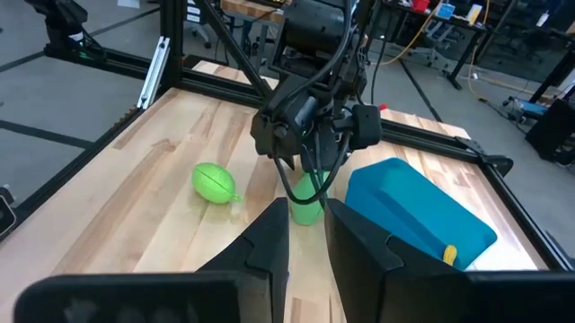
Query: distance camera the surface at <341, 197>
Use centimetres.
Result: The depth is 48.6 centimetres.
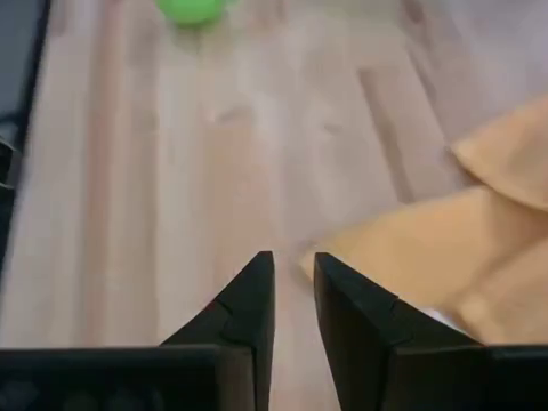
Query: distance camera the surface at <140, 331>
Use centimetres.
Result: The depth is 26.0 centimetres.
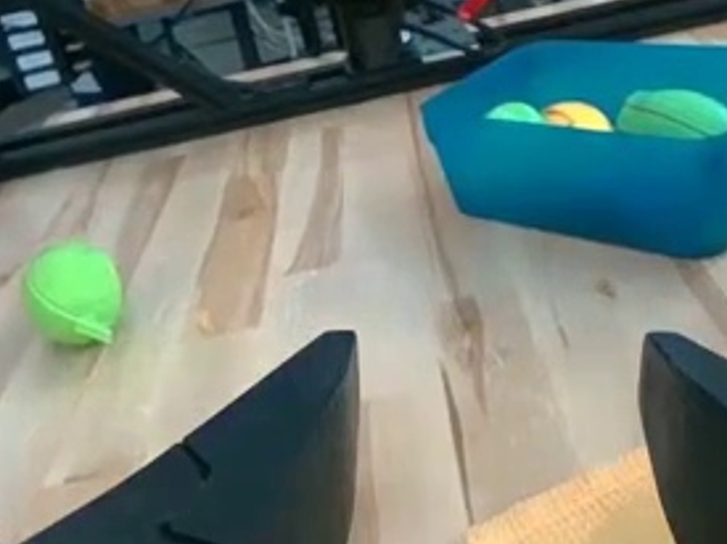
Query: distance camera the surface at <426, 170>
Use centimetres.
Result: The depth is 58.1 centimetres.
